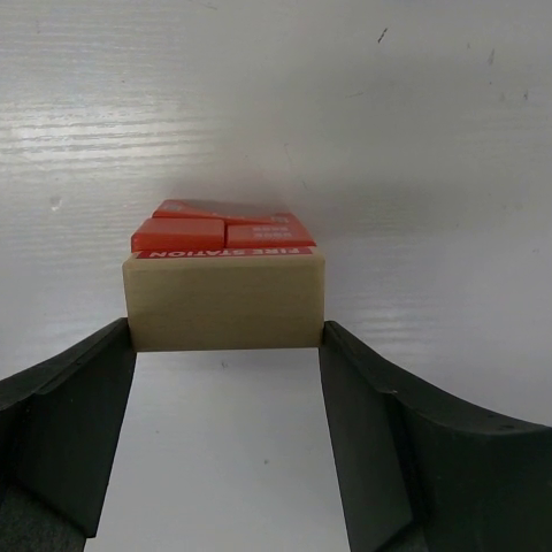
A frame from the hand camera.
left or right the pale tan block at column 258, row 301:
right
